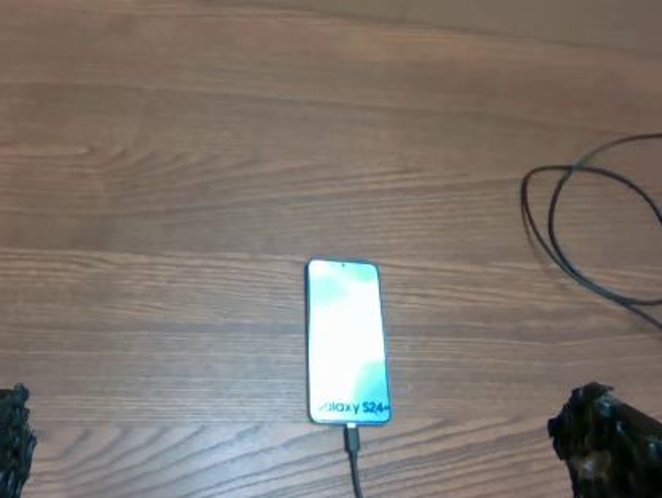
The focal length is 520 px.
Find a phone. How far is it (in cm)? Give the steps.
Pixel: (347, 365)
Opposite edges: (346, 260), (350, 422)
Size in pixels = sqrt((350 - 346)^2 + (422 - 260)^2) = 162 px
Real size: about 15.7 cm
Distance from the camera = focal length * real size / size in pixels = 520 * 15.7 / 162 = 50.4 cm
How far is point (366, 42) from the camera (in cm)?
70.3
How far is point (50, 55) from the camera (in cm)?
59.3
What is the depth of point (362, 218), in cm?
56.9
